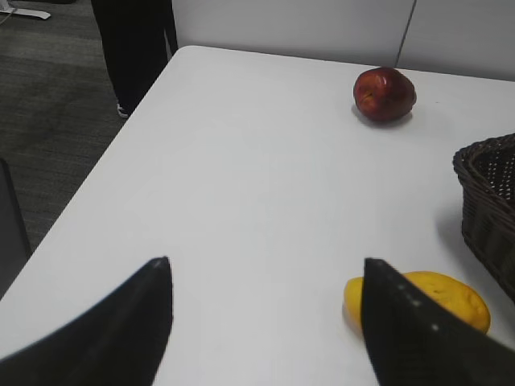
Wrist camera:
Please estimate the fingertips' distance from the mango @ (x=451, y=293).
A: 28.0 centimeters
B: 17.3 centimeters
A

